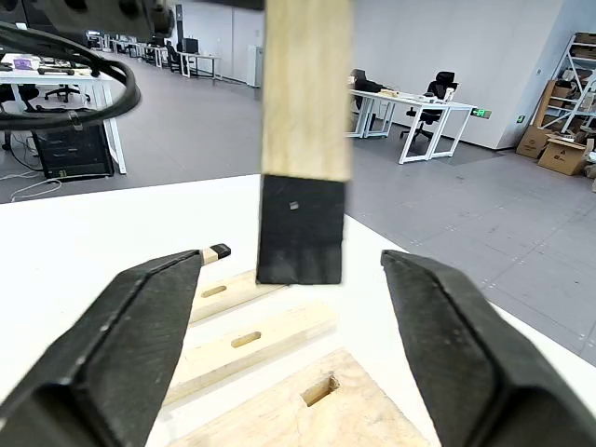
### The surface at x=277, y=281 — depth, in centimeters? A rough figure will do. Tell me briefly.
Looking through the camera, the surface at x=277, y=281 is about 9 cm away.

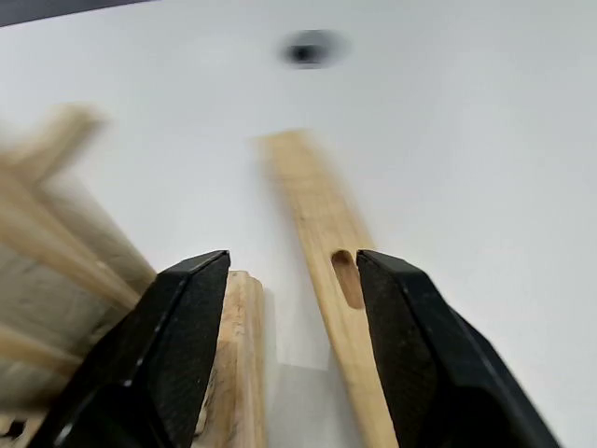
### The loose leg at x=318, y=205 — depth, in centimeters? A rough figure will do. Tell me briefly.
Looking through the camera, the loose leg at x=318, y=205 is about 15 cm away.

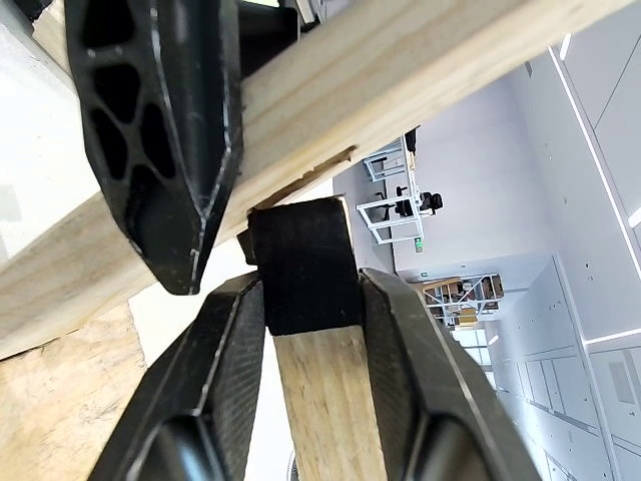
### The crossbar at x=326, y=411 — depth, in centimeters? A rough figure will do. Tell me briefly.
Looking through the camera, the crossbar at x=326, y=411 is about 10 cm away.

